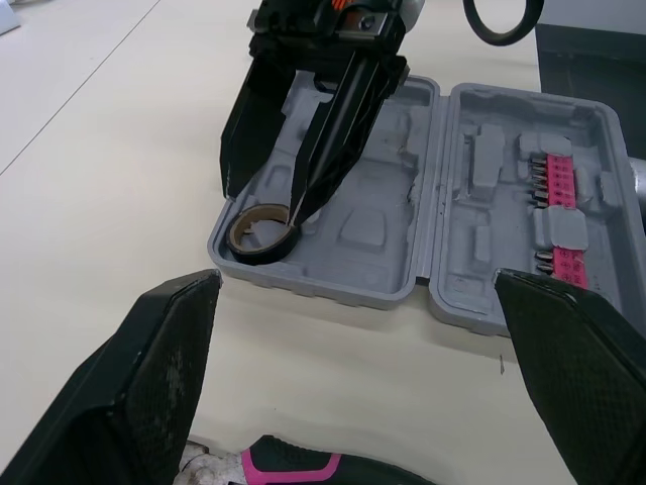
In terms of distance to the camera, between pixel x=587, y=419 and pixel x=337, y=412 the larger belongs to pixel x=337, y=412.
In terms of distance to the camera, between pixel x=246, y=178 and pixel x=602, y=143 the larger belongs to pixel x=602, y=143.
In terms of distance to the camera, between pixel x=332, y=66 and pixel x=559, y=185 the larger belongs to pixel x=559, y=185.
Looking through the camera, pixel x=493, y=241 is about 24.1 centimetres away.
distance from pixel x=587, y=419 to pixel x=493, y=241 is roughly 18.5 centimetres
